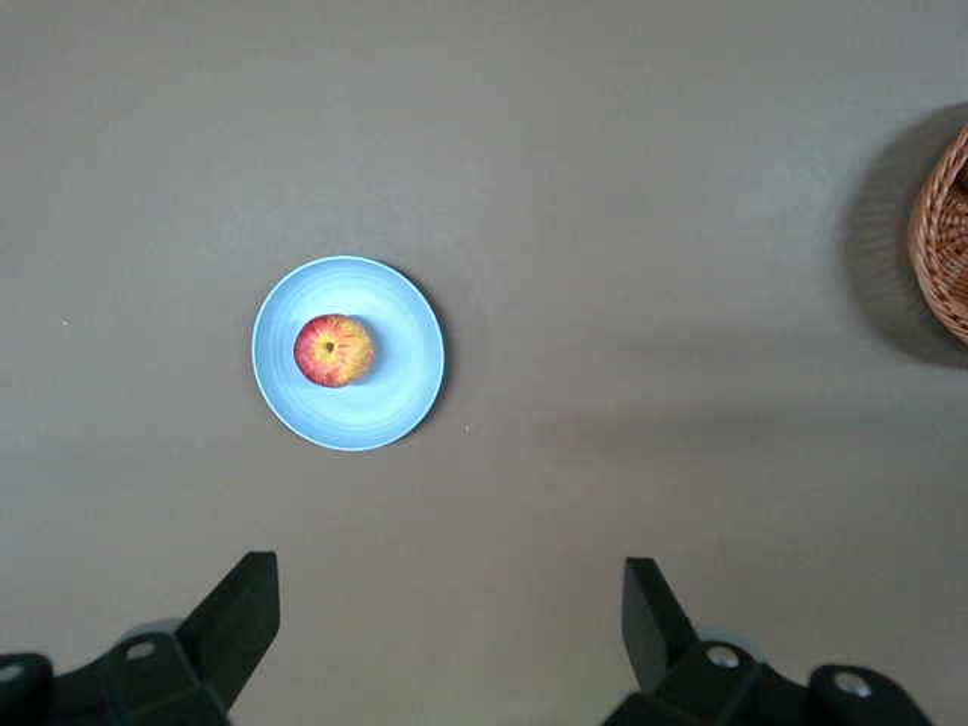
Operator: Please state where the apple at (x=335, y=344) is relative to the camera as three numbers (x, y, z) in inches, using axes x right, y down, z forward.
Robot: (-5.7, -1.0, 21.9)
